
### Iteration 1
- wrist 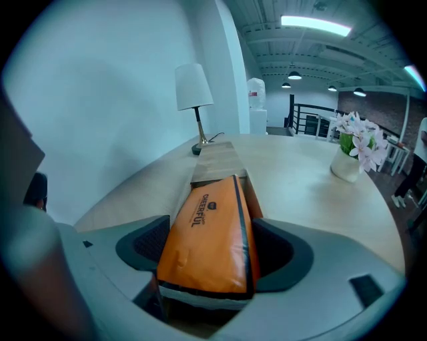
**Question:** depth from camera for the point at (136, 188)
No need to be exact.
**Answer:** I'd estimate 0.32 meters.

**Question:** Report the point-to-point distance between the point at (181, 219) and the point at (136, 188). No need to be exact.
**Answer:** Estimated: 0.34 meters.

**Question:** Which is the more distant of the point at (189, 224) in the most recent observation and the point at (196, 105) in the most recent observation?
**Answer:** The point at (196, 105) in the most recent observation.

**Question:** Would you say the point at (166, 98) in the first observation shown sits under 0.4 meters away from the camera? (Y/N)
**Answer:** N.


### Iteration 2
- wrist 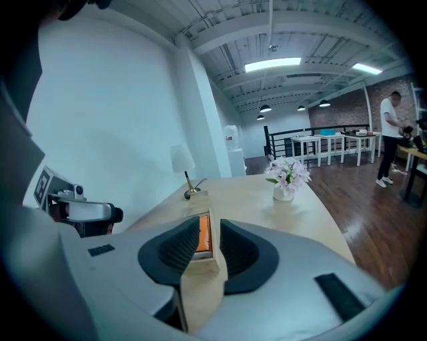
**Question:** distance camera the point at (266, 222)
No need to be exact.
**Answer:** It's 0.34 meters away.

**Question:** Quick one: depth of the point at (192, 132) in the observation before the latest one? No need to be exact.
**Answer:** That's 0.75 meters.

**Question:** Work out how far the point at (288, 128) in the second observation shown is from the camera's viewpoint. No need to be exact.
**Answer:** That's 4.04 meters.

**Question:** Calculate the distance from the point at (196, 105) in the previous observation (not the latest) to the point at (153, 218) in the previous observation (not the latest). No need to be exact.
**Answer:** It comes to 0.38 meters.

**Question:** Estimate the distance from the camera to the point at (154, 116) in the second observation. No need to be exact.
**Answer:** Its depth is about 0.73 meters.

